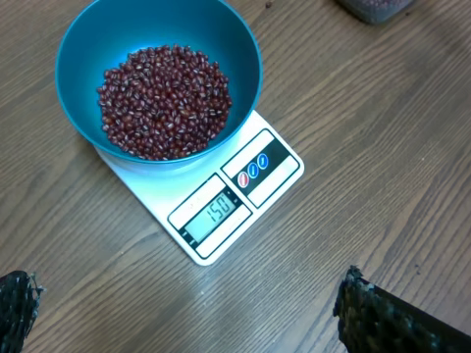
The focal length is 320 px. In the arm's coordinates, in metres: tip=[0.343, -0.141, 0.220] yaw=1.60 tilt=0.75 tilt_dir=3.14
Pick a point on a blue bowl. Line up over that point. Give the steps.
Blue bowl: at (117, 27)
Where the gripper would land: (181, 278)
Gap right in the image ≈ -0.065 m
Gap up in the image ≈ 0.224 m
Image right, in the arm's axes = (cos(yaw), sin(yaw)) = (cos(1.60), sin(1.60)) = (-0.029, 1.000)
Image up, in the arm's axes = (-sin(yaw), cos(yaw)) = (-1.000, -0.029)
Move = gap right × image right + gap up × image up = -0.065 × (-0.029, 1.000) + 0.224 × (-1.000, -0.029) = (-0.222, -0.071) m
Goal = tip + move = (0.343, -0.141) + (-0.222, -0.071) = (0.121, -0.212) m
Distance to move = √((-0.222)² + (-0.071)²) = 0.233 m
Lined up before moving (within 0.02 m)? 0.233 ≥ 0.02, so no
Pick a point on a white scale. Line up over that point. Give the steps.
White scale: at (206, 195)
Where the gripper would land: (181, 278)
Gap right in the image ≈ 0.022 m
Gap up in the image ≈ 0.077 m
Image right, in the arm's axes = (cos(yaw), sin(yaw)) = (cos(1.60), sin(1.60)) = (-0.029, 1.000)
Image up, in the arm's axes = (-sin(yaw), cos(yaw)) = (-1.000, -0.029)
Move = gap right × image right + gap up × image up = 0.022 × (-0.029, 1.000) + 0.077 × (-1.000, -0.029) = (-0.078, 0.020) m
Goal = tip + move = (0.343, -0.141) + (-0.078, 0.020) = (0.265, -0.121) m
Distance to move = √((-0.078)² + 0.020²) = 0.081 m
Lined up before moving (within 0.02 m)? 0.081 ≥ 0.02, so no
